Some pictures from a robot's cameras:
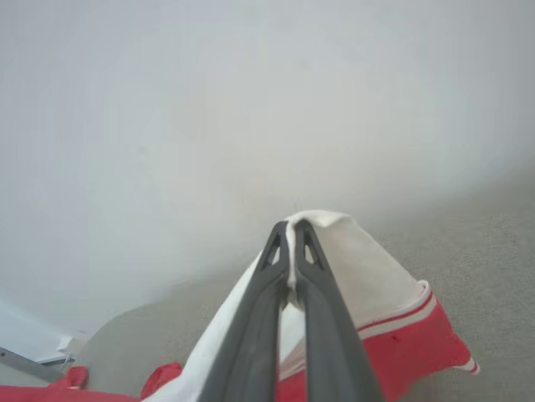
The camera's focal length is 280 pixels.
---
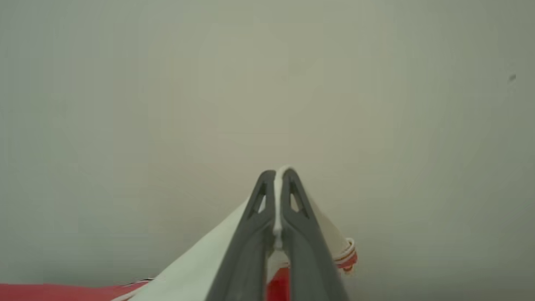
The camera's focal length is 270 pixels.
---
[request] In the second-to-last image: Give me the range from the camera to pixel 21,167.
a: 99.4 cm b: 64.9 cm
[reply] b
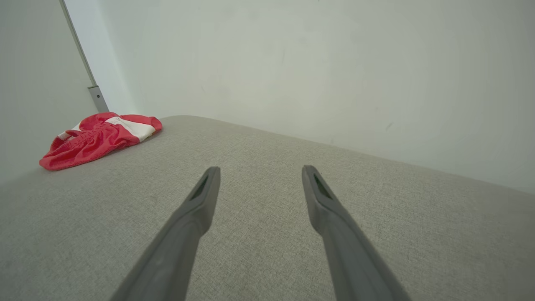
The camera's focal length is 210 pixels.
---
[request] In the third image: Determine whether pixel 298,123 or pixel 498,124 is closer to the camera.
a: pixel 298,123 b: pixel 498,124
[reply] b
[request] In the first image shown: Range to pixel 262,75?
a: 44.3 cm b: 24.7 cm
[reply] a
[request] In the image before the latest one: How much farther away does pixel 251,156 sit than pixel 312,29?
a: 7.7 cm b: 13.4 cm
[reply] a
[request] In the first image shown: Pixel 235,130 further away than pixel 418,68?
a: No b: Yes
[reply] b
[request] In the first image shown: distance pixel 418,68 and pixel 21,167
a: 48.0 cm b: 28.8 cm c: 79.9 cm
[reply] c
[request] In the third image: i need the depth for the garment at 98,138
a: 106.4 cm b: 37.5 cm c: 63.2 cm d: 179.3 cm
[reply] b
